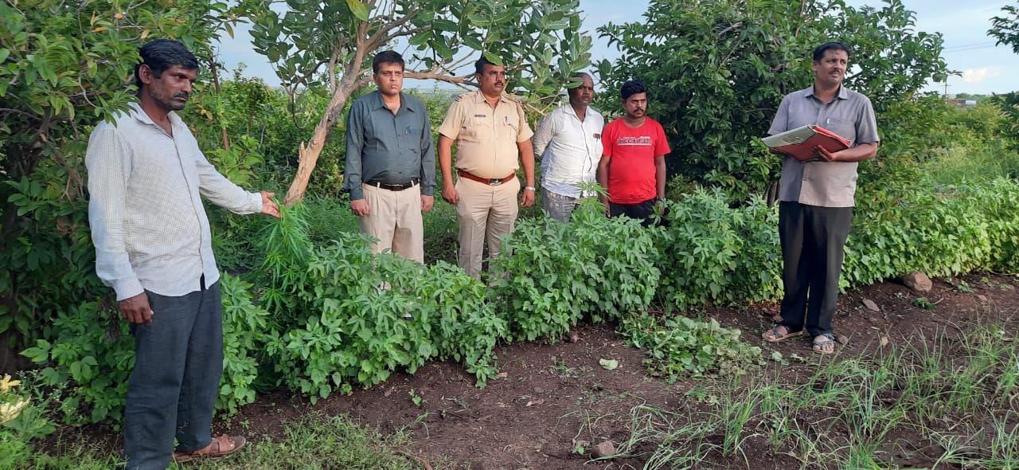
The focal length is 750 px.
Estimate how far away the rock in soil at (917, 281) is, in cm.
634.0
